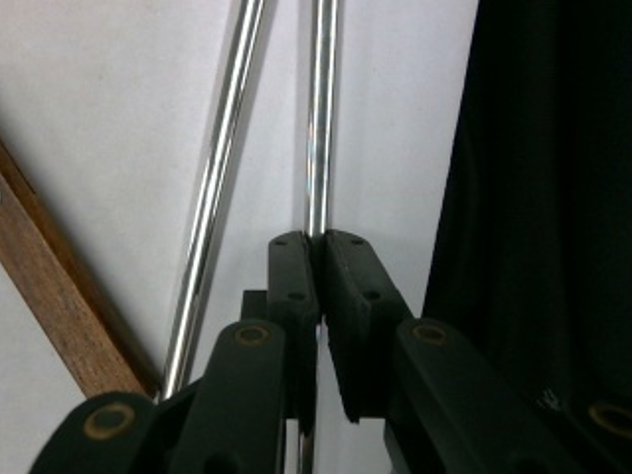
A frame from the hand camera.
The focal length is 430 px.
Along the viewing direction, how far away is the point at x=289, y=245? Approx. 9.1 centimeters
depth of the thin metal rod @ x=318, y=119 Approx. 10.7 centimeters
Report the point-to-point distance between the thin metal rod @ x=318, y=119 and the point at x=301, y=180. Approx. 1.6 centimeters
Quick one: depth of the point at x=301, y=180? Approx. 10.8 centimeters
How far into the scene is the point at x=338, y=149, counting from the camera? Approx. 10.9 centimeters
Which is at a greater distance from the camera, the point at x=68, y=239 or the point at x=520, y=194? The point at x=520, y=194
